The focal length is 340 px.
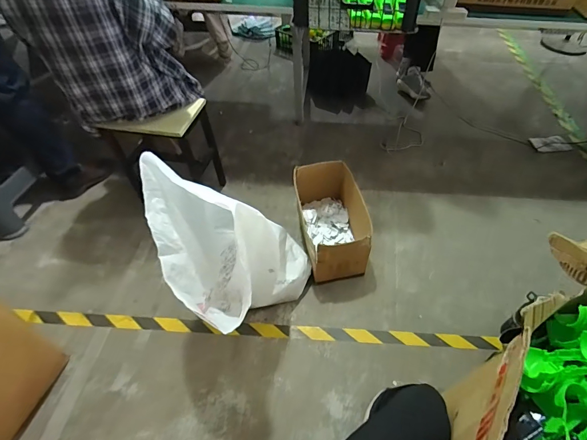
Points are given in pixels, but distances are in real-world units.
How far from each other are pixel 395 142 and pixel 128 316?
1.47 m

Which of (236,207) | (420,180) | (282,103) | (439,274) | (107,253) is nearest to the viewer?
(236,207)

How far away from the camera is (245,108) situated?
2197 millimetres

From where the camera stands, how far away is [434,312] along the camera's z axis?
3.969ft

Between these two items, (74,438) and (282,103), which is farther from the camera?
(282,103)

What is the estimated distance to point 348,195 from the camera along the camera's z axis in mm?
1439

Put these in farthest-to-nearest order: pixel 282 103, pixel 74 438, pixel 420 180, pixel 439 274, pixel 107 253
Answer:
1. pixel 282 103
2. pixel 420 180
3. pixel 107 253
4. pixel 439 274
5. pixel 74 438

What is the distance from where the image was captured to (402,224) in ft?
4.76

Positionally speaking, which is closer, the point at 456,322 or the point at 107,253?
the point at 456,322

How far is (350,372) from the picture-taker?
3.585ft

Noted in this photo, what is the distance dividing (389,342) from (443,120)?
56.09 inches

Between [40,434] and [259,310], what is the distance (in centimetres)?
69.0

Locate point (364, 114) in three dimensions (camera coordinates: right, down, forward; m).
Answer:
(0.463, -0.679, 2.107)

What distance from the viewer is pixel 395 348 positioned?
111.7cm

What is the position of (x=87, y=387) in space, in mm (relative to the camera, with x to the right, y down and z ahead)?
(-627, 519, 1123)

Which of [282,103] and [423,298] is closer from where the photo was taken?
[423,298]

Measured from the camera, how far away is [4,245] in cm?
154.9

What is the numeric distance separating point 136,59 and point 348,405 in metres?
1.25

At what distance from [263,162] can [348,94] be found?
2.765ft

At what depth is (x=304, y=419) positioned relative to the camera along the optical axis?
3.352 ft

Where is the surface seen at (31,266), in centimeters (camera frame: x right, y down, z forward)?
(-102.1, 18.2, 146.4)

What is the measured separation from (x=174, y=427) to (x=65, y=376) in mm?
400

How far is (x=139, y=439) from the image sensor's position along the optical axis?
102.4 cm
